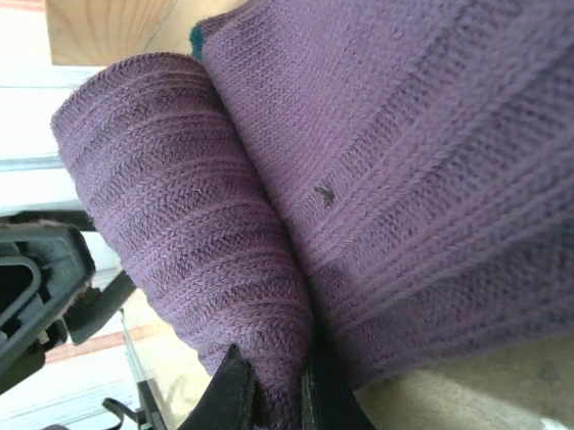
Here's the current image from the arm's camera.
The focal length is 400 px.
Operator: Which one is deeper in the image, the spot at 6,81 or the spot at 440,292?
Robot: The spot at 6,81
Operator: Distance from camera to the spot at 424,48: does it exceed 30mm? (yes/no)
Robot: Yes
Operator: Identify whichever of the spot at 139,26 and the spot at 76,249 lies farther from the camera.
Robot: The spot at 139,26
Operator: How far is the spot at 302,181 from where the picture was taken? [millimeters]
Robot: 88mm
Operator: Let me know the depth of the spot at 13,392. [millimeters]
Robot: 587mm
